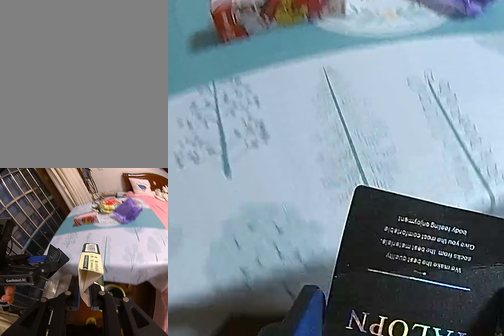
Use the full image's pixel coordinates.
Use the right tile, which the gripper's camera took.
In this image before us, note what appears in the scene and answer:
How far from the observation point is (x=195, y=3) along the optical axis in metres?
0.394

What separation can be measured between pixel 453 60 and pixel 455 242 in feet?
0.833

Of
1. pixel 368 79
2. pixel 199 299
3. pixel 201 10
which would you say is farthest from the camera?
pixel 201 10

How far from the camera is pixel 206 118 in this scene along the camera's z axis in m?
0.293

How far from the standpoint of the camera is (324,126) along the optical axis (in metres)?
0.280

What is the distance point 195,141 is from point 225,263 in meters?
0.112

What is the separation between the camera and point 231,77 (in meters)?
0.317

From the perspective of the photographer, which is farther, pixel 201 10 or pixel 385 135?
pixel 201 10

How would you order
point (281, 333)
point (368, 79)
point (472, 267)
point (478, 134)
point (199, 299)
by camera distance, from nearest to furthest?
point (281, 333) → point (472, 267) → point (199, 299) → point (478, 134) → point (368, 79)

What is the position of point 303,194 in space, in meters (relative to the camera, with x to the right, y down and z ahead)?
(-0.023, 0.018, 0.251)

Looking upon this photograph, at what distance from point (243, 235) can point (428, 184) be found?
139mm

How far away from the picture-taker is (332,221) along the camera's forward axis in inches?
9.42

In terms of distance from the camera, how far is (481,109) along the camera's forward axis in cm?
28.2

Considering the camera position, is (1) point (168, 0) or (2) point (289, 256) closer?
(2) point (289, 256)

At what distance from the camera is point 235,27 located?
325 millimetres

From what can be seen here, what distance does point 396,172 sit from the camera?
0.839 ft

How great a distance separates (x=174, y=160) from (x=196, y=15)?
0.691 ft

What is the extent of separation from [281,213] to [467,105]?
0.588 ft

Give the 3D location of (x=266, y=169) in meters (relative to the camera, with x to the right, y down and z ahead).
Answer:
(-0.053, 0.001, 0.264)

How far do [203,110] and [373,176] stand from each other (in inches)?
6.54

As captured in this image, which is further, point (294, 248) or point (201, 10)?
point (201, 10)

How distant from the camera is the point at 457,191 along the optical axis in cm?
24.5

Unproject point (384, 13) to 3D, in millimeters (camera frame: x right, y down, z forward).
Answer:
(46, -170, 354)
